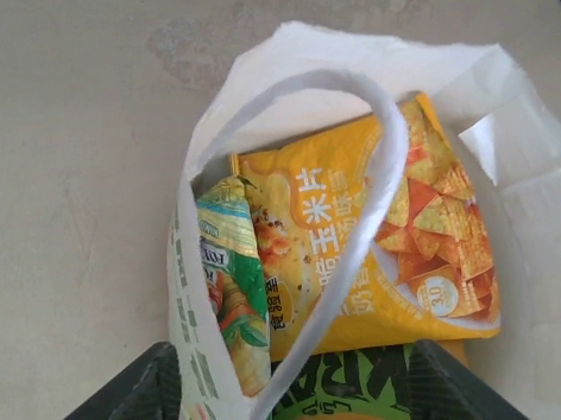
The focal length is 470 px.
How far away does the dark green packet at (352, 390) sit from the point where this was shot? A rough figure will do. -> 26 centimetres.
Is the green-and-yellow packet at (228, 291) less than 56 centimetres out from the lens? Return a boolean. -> True
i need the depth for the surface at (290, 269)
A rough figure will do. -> 28 centimetres.
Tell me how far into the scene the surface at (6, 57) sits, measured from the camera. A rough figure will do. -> 40 centimetres.
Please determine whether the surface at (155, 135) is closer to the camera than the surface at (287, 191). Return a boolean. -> False
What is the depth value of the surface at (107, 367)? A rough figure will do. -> 35 centimetres.
